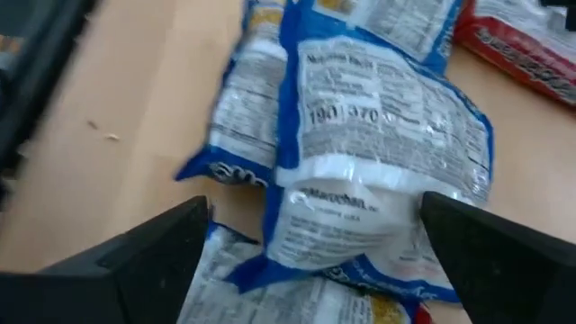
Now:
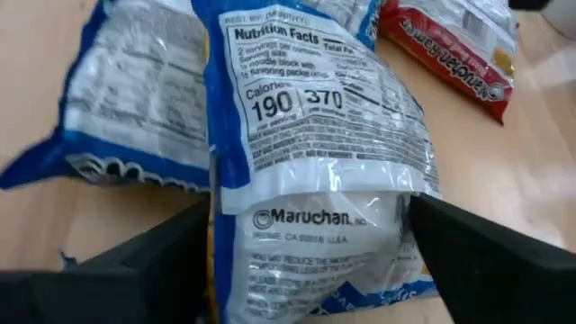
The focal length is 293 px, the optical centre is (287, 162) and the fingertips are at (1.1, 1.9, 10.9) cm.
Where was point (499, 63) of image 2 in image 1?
out of view
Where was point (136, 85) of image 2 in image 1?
[254, 116]
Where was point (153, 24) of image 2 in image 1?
[267, 71]
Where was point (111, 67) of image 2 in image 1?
[238, 103]
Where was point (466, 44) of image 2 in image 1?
[551, 47]
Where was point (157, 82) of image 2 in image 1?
[268, 113]
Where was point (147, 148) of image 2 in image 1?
[258, 160]
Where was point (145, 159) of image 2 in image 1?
[256, 168]
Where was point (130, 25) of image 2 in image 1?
[252, 72]
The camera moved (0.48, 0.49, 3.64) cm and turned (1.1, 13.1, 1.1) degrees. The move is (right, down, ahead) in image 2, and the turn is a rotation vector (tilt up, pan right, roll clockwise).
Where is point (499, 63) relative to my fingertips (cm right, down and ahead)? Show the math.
Match in image 1: out of view, so can't triangulate
Estimated depth ≈ 22.5 cm
Right of the camera ≈ 16.6 cm
Down from the camera ≈ -7.7 cm
From the fingertips = (right, down, depth) − fingertips = (16.6, -7.7, 22.5) − (1.1, 1.9, 10.9) = (15.5, -9.6, 11.6) cm
Is that point where the fingertips would close? no
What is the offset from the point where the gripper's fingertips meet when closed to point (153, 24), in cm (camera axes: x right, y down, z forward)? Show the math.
Match in image 1: (267, 71)
Lens distortion: small
With the camera's turn undone = (267, 71) rotated by (-1.1, -13.1, -1.1) degrees = (196, 74)
Shift in y = 74 − 24 = 50 px
Pixels from centre = 74 − 162 = -88 px
Depth = (focal length × move down − pixels from centre × move ahead) / shift = (293 × 0.49 − (-88) × 3.64) / 50 = (143.57 − (-320.32)) / 50 = 463.89 / 50 = 9.3 cm
Right of the camera = (x − centre x) × depth / focal length = (153 − 287) × 9.3 / 293 = -4.3 cm
Down from the camera = (y − centre y) × depth / focal length = (24 − 162) × 9.3 / 293 = -4.4 cm
From the fingertips = (right, down, depth) − fingertips = (-4.3, -4.4, 9.3) − (1.1, 1.9, 10.9) = (-5.4, -6.3, -1.6) cm
Is that point where the fingertips would close? no
